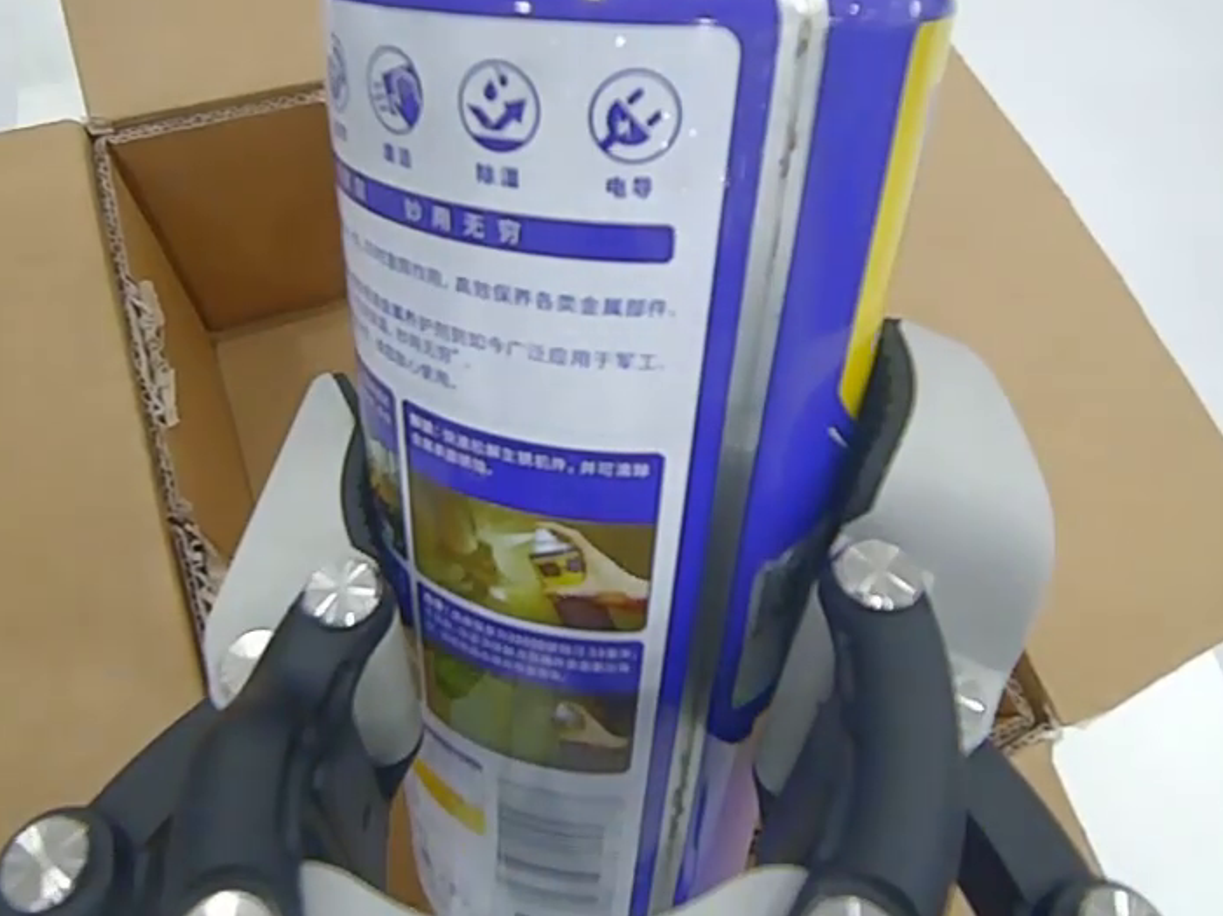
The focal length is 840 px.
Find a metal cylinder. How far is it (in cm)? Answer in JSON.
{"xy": [641, 23], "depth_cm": 6.5}
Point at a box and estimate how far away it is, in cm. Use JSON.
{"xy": [13, 375], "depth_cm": 25.1}
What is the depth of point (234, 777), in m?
0.072
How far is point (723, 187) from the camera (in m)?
0.072
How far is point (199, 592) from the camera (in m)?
0.243
